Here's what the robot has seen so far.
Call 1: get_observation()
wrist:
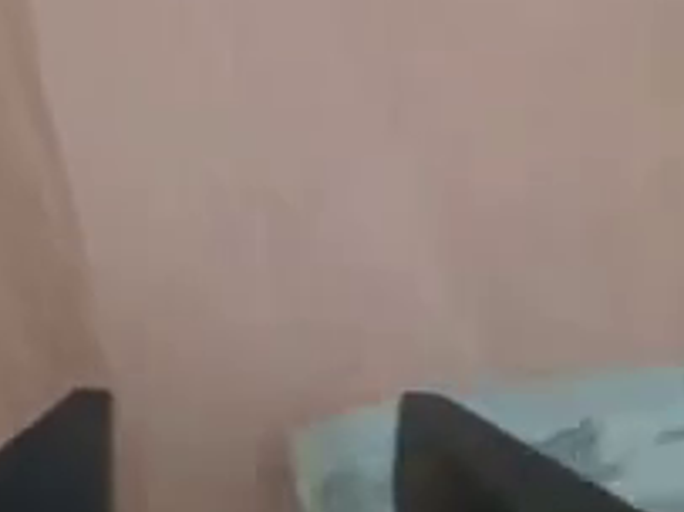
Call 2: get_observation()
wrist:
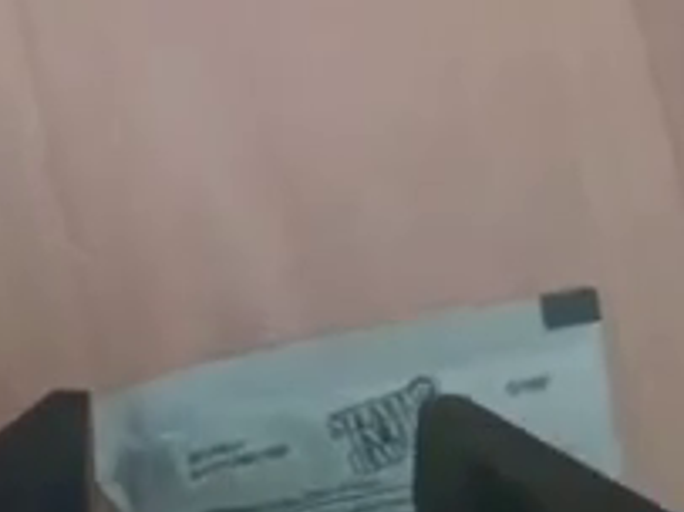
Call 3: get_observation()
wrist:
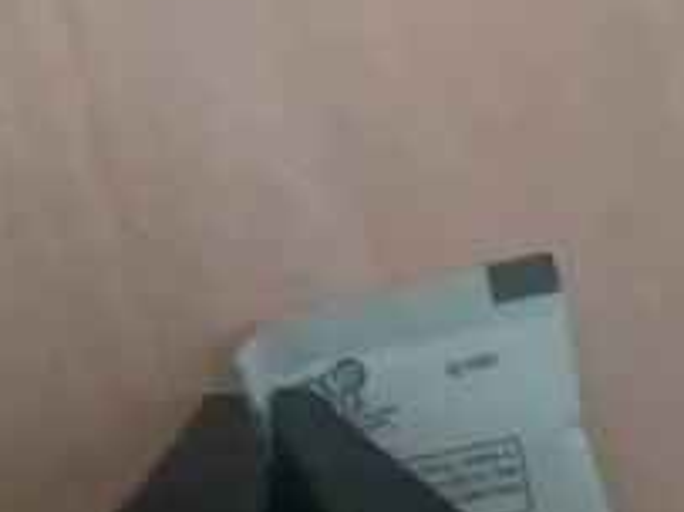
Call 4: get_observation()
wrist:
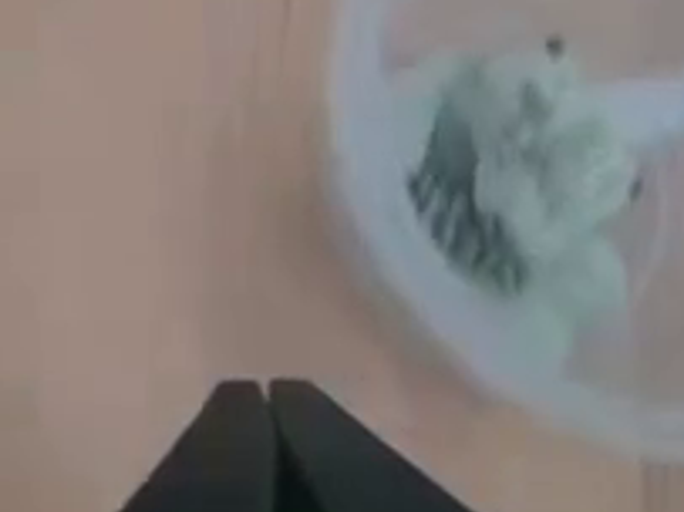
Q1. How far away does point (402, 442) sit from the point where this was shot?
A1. It's about 7.8 in away.

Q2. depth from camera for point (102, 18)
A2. 7.7 in from the camera.

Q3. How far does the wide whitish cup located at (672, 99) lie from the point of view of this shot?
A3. That's 8.8 in.

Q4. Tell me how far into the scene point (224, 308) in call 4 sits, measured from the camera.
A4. The camera is 7.6 in from point (224, 308) in call 4.

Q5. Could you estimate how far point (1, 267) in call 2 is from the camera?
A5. Around 4.6 in.

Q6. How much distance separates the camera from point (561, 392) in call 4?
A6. I'd say 6.4 in.

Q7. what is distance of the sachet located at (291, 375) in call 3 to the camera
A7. 4.1 in from the camera.

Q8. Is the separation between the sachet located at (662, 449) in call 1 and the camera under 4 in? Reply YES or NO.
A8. NO

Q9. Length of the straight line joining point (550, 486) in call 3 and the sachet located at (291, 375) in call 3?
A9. About 1.1 in.

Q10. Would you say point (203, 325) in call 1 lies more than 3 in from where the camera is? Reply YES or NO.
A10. YES

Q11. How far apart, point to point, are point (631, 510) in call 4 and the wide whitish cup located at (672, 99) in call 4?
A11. They're about 3.1 in apart.

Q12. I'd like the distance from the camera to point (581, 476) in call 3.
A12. 4.3 in, roughly.

